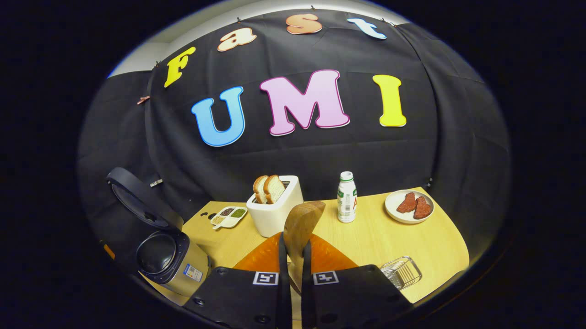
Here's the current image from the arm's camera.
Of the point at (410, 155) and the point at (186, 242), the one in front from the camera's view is the point at (186, 242).
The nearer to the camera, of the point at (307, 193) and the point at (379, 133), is the point at (379, 133).
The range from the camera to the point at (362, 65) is 0.495 m.
